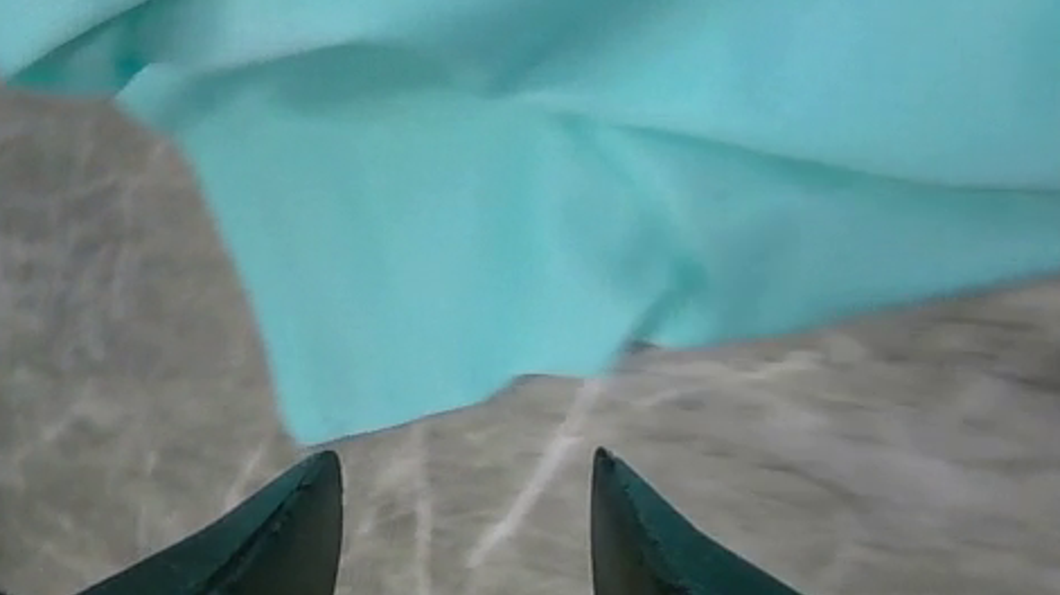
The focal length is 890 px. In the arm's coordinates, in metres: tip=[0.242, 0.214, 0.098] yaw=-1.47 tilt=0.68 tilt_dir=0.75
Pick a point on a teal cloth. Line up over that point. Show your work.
Teal cloth: pixel (524, 100)
Where the gripper would land: (610, 349)
Offset right in the picture ≈ -0.025 m
Offset up in the picture ≈ 0.056 m
Picture right, in the arm's axes = (cos(yaw), sin(yaw)) = (cos(-1.47), sin(-1.47)) = (0.101, -0.995)
Picture up, in the arm's axes = (-sin(yaw), cos(yaw)) = (0.995, 0.101)
Move = offset right * picture right + offset up * picture up = -0.025 * (0.101, -0.995) + 0.056 * (0.995, 0.101) = (0.053, 0.031) m
Target = tip + move = (0.242, 0.214) + (0.053, 0.031) = (0.295, 0.245) m
Length of the move = sqrt(0.053^2 + 0.031^2) = 0.061 m
Already lined up (within 0.02 m)? 0.061 >= 0.02, so no
